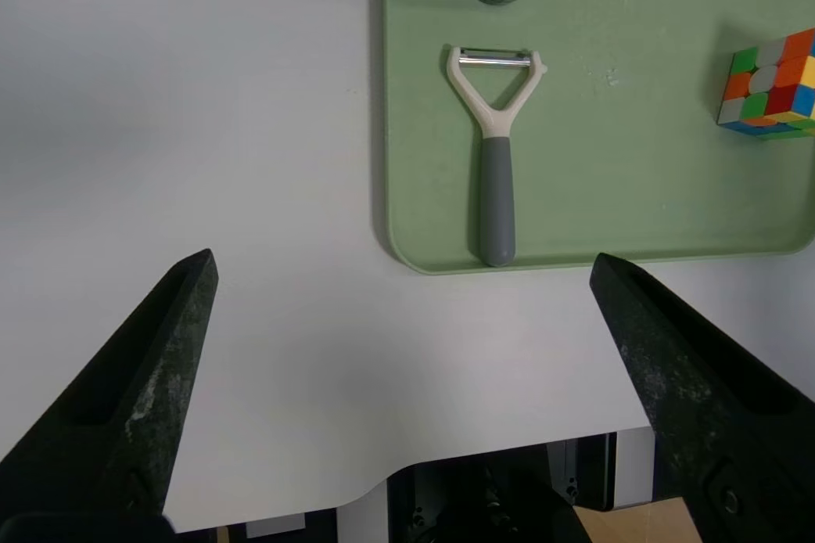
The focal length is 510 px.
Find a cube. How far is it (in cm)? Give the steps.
Position in the image: (791, 83)
Edge pixels: (793, 34), (793, 136)
Size in the image = 136 − 34 = 102 px
Actual size ≈ 7.0 cm
Depth = focal length × actual size / size in the image = 510 × 7.0 / 102 = 35.0 cm
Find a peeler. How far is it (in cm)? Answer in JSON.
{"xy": [496, 156], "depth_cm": 32.9}
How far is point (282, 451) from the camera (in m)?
0.341
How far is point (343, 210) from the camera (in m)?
0.327
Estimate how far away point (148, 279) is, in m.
0.304
